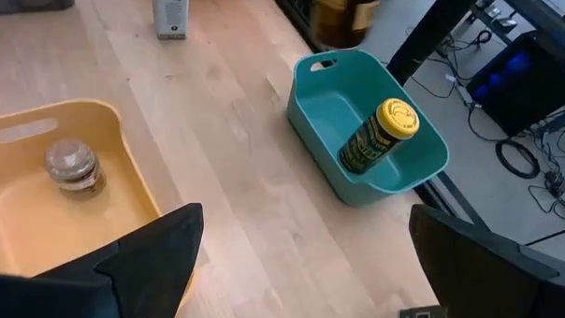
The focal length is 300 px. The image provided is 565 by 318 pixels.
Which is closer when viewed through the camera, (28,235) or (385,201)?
(28,235)

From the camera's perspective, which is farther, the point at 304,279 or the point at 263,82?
the point at 263,82

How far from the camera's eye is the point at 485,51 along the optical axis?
2.60 m

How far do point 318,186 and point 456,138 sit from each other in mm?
1836

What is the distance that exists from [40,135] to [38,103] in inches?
3.93

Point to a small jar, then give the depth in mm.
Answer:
(73, 166), 255 mm

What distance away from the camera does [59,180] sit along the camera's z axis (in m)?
0.26

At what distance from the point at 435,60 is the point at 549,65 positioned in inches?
26.98

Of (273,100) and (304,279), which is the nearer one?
(304,279)

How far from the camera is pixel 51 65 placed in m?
0.36

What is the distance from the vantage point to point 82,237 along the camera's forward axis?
28.1cm

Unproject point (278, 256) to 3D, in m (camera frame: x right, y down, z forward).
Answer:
(-0.005, 0.107, 0.332)

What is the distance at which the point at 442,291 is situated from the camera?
0.09 meters

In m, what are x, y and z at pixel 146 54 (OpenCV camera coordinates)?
(-0.188, -0.144, 0.416)

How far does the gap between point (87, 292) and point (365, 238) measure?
1.178 ft

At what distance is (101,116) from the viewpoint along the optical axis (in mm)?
279

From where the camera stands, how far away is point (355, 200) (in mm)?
369

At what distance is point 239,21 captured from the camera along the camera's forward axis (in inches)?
20.05
